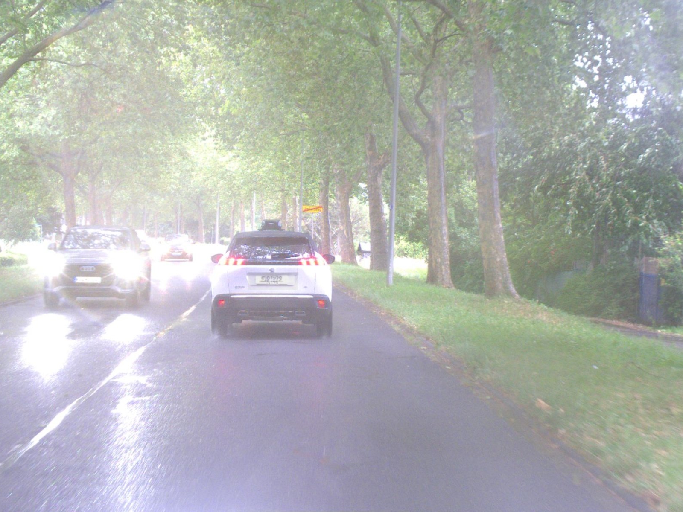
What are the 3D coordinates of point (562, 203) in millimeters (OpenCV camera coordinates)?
(7014, -1662, 46510)

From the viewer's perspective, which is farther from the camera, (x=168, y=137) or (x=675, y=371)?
(x=168, y=137)

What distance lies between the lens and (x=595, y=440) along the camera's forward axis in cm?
1000

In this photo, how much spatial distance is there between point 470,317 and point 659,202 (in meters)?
20.6

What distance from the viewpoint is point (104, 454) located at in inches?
382

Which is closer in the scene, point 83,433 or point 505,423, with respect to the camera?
point 83,433

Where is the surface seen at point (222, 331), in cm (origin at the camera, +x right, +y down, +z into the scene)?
(-165, 104, 2033)

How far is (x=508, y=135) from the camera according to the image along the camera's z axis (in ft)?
121

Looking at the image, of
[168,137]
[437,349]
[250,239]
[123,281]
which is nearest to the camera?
[437,349]

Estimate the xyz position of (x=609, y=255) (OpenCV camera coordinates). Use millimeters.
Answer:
(8440, -25, 46024)

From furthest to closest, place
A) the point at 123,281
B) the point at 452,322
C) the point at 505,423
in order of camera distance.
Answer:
the point at 123,281 > the point at 452,322 > the point at 505,423

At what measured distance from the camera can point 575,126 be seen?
124 feet

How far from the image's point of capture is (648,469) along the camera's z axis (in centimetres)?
873

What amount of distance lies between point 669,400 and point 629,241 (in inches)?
1403

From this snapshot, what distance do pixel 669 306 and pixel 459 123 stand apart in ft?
25.9

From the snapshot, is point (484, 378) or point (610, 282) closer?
point (484, 378)

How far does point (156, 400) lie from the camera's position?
12.7 m

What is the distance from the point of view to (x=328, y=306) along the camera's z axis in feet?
66.4

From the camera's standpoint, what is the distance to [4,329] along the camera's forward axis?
20.6 meters

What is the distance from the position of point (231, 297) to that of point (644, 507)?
12.6 metres

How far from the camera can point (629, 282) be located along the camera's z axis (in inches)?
1706

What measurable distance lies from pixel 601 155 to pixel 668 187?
279 centimetres

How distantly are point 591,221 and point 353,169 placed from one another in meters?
29.3
